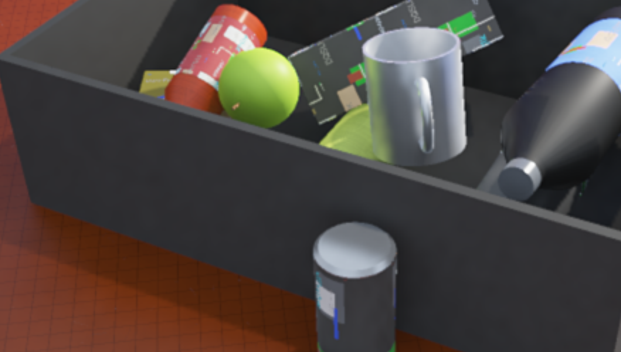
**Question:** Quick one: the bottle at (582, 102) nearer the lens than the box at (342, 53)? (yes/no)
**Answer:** yes

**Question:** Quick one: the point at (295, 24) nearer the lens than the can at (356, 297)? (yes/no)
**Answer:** no

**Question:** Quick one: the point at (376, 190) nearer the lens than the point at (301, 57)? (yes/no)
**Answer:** yes

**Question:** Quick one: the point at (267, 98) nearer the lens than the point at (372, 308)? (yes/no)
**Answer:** no

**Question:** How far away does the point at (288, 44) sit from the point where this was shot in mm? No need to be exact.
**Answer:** Depth: 1348 mm.

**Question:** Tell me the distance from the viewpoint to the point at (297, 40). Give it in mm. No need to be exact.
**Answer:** It's 1347 mm away.

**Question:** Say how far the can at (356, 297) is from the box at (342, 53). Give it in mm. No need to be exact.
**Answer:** Around 327 mm, point to point.

